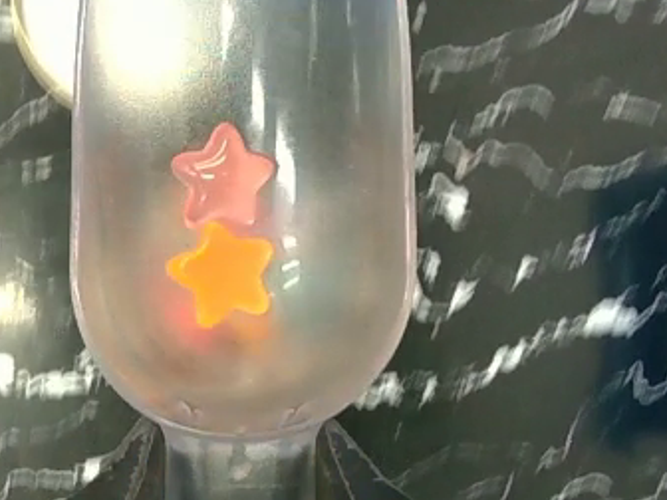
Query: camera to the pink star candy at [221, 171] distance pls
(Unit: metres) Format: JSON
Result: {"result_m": 0.117}
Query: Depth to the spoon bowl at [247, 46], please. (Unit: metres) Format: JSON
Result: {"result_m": 0.119}
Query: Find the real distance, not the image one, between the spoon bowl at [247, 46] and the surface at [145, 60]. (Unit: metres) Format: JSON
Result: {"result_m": 0.015}
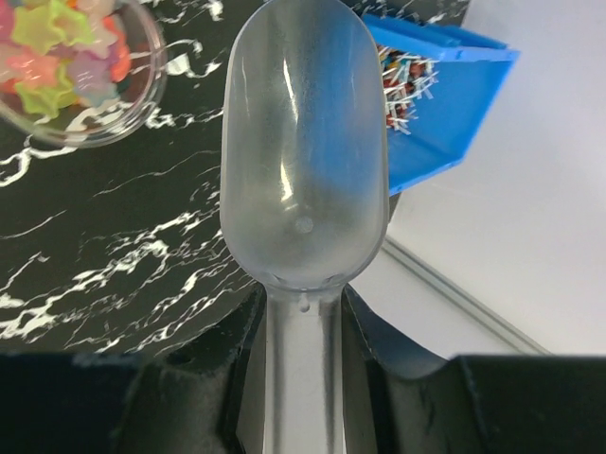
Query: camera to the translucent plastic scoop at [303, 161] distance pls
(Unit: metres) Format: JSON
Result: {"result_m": 0.116}
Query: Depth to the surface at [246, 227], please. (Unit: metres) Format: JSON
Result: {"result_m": 0.118}
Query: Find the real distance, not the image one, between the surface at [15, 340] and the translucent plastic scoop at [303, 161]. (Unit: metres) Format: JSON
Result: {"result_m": 0.327}
